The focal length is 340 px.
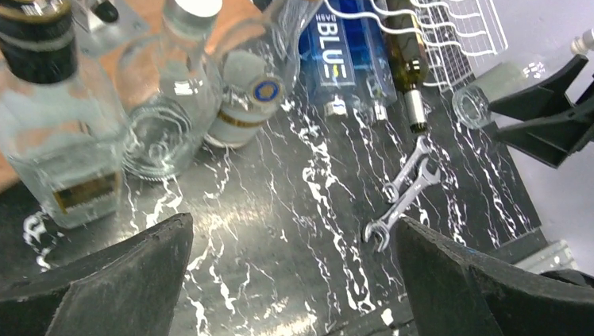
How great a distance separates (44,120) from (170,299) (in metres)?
0.12

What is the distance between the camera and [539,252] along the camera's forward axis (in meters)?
0.69

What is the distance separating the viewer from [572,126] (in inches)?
15.20

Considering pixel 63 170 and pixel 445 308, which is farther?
pixel 63 170

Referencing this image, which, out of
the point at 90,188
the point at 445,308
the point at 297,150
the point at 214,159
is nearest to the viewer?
the point at 445,308

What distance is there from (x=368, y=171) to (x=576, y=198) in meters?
0.49

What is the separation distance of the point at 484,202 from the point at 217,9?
2.064ft

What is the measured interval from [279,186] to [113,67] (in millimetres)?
249

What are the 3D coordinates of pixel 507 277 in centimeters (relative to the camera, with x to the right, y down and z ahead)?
(5.0, 2.6, 7.9)

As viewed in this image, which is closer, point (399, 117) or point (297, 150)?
point (297, 150)

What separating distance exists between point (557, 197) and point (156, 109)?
0.81 m

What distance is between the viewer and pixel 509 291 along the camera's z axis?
0.228ft

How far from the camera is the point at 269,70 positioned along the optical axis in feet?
1.06

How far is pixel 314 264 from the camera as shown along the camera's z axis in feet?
1.48

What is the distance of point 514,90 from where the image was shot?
0.64 m

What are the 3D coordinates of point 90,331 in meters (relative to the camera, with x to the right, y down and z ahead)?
(-0.047, 0.037, 0.076)

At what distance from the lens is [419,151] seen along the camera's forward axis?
617 mm

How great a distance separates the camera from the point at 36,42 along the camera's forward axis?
0.449 feet

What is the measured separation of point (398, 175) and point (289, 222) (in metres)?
0.23

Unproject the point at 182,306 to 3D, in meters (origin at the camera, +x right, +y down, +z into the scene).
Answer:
(-0.124, 0.149, 0.363)

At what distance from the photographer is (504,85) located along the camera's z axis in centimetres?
64.8

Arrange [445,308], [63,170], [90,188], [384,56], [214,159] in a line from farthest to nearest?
1. [384,56]
2. [214,159]
3. [90,188]
4. [63,170]
5. [445,308]

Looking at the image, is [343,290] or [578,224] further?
[578,224]
